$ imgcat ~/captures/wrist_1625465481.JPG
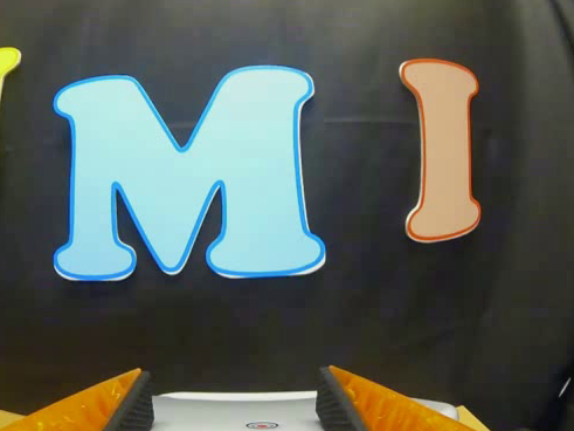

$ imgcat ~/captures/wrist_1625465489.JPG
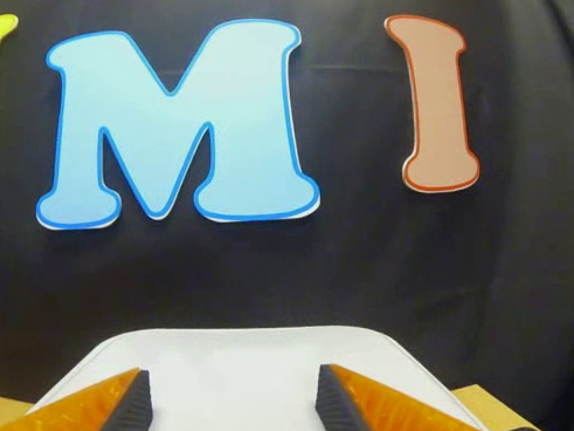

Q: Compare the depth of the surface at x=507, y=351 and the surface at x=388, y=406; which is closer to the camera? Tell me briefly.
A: The surface at x=388, y=406 is in front.
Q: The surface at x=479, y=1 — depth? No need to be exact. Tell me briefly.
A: Roughly 51 centimeters from the viewpoint.
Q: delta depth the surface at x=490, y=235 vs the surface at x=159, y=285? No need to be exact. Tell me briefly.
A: The gap is 11 centimeters.
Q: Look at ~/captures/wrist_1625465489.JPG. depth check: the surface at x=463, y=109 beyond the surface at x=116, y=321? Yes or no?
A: Yes
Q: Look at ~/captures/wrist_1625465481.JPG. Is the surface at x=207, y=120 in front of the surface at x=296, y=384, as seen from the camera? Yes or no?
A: Yes
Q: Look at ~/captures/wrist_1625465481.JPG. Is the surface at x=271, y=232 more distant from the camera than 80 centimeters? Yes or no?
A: No
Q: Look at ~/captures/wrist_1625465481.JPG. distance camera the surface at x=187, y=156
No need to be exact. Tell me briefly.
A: 43 centimeters, roughly.
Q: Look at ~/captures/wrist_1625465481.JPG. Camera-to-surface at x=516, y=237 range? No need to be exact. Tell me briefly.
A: The camera is 56 centimeters from the surface at x=516, y=237.
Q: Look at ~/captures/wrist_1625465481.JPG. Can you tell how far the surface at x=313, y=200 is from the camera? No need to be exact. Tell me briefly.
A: About 46 centimeters from the camera.
